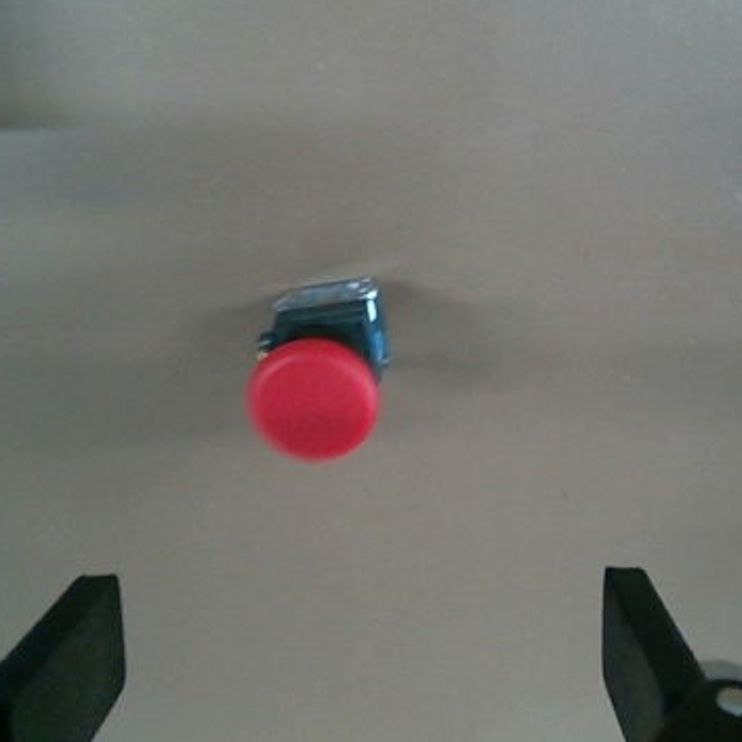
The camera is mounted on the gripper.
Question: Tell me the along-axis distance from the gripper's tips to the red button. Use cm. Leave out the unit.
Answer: 7.6

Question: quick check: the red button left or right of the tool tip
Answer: left

